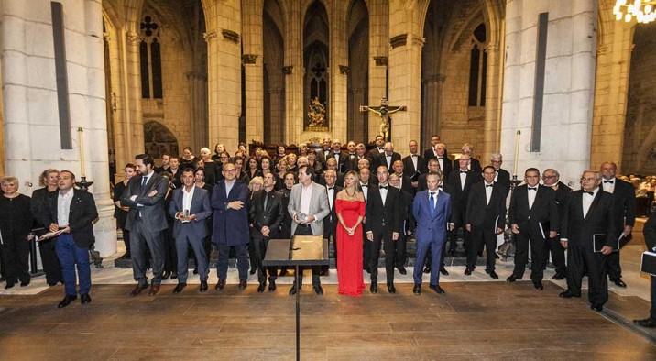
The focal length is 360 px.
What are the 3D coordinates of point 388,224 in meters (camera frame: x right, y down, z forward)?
(0.86, 0.62, 5.09)

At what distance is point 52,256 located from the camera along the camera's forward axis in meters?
5.40

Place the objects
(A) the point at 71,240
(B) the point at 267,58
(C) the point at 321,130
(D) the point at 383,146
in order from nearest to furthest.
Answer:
(A) the point at 71,240, (D) the point at 383,146, (C) the point at 321,130, (B) the point at 267,58

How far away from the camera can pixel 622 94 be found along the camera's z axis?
12.5 meters

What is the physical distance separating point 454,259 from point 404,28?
9691 mm

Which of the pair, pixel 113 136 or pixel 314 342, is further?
pixel 113 136

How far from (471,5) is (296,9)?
10.0m

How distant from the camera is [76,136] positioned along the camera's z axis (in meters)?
6.30

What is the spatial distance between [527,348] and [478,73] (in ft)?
69.6

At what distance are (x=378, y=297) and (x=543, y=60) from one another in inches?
200

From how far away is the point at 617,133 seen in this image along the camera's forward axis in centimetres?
1264

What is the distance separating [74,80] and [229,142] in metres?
6.19

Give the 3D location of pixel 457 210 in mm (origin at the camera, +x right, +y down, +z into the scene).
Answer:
(2250, 517, 6234)

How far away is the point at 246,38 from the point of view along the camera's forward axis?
15.3m

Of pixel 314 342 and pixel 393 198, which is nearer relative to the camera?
pixel 314 342

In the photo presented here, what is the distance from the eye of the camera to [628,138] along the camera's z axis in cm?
1650

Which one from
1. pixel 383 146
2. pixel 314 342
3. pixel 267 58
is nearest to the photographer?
pixel 314 342

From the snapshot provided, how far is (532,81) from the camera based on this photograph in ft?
21.3

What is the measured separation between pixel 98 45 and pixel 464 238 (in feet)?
25.0

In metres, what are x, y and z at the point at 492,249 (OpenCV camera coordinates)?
(2.58, 1.09, 5.64)

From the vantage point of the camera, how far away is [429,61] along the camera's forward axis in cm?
2162

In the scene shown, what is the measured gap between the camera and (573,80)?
20.1 ft
